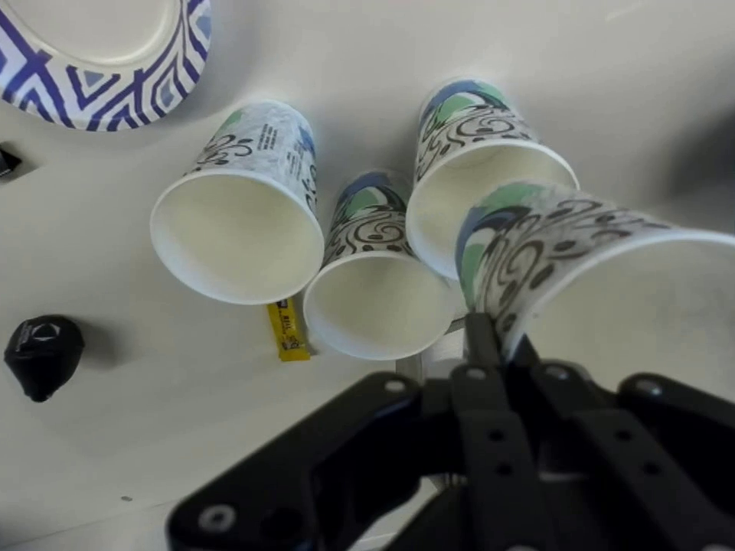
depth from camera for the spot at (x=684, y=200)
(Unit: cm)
Its depth is about 41.6 centimetres.

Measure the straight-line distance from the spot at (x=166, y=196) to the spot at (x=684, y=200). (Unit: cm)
They're about 36.5 centimetres apart.

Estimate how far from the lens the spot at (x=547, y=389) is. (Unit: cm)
Roughly 12.0 centimetres from the viewpoint.

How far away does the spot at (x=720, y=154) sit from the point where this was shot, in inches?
Looks like 15.3 inches.

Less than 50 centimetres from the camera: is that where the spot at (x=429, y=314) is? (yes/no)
Yes

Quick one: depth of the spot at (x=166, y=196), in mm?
282 millimetres or so.

